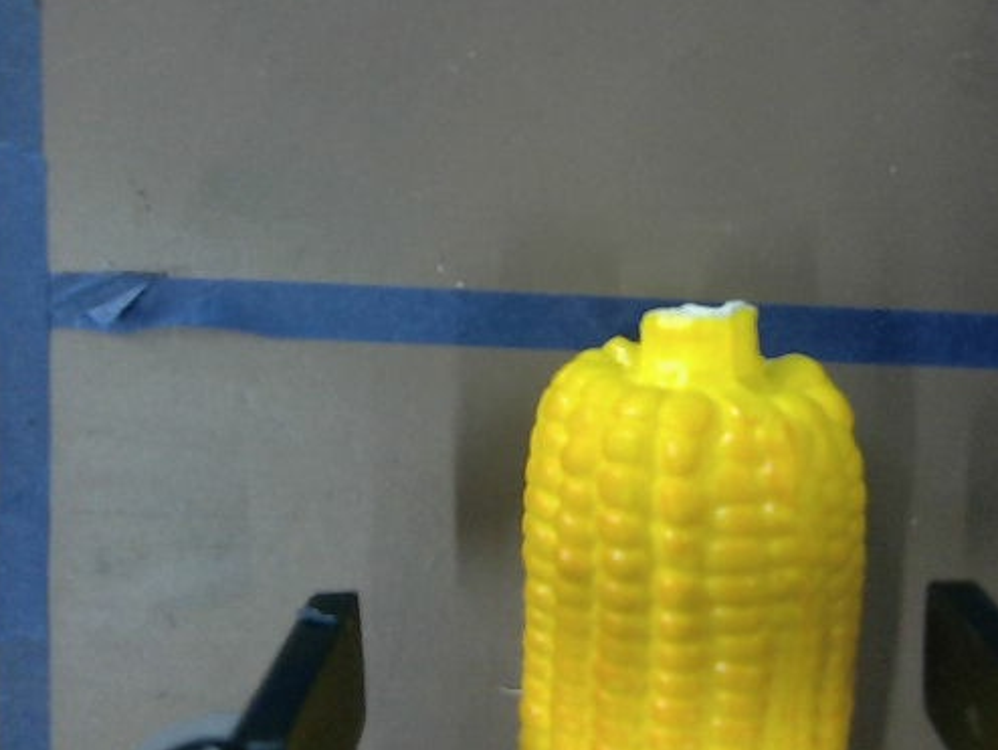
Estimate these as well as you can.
How far does the corn sit to either side of the jaws, in millimeters? Return JSON. Use signs: + is right.
Answer: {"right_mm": 5}
